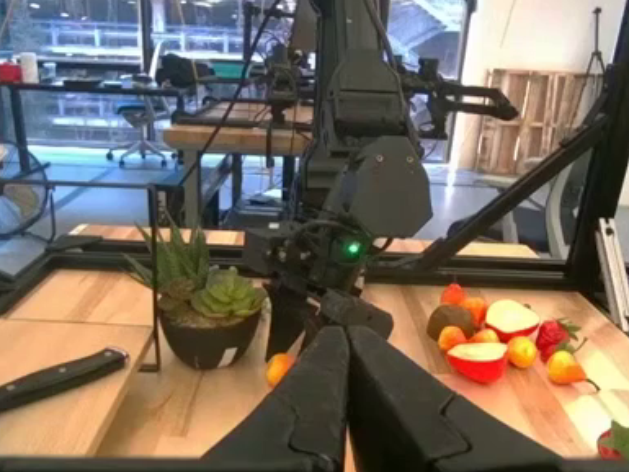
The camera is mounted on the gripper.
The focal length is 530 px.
Input: Who's closer to the camera, the spot at pixel x=453, y=378 or the spot at pixel x=469, y=136?
Output: spot at pixel x=453, y=378
Input: Who's closer to the camera, the spot at pixel x=273, y=141 or the spot at pixel x=219, y=46?
Output: spot at pixel x=273, y=141
Input: depth from camera for the spot at pixel x=33, y=43
Measure in metres. Round it. Number only.
Output: 3.8
Input: Determine whether the spot at pixel x=110, y=144 is located at a distance greater than 6.4 meters from the camera. Return a boolean.
Output: false
Input: What's the distance to the spot at pixel x=415, y=0 from the camera position, in metres? Round it. Number only.
Output: 3.9
Input: How long would a straight line from the spot at pixel x=415, y=0 to the spot at pixel x=110, y=144 be, in metres? Round it. Number only.
Output: 2.4
